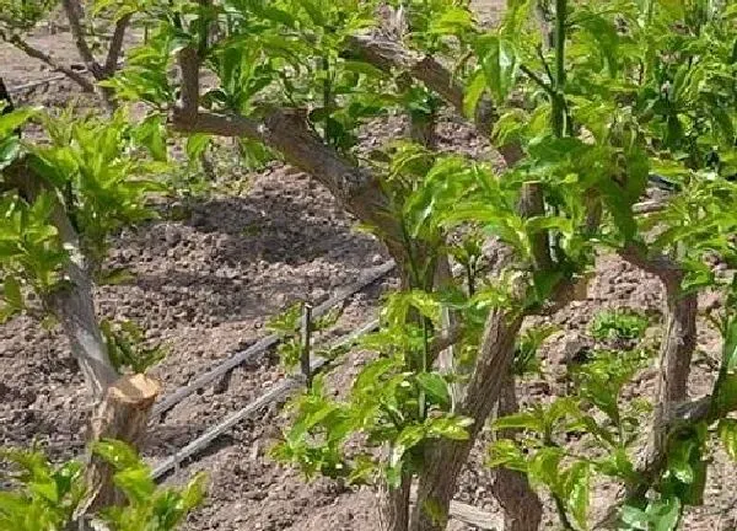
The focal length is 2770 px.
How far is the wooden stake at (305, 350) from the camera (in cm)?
341.2
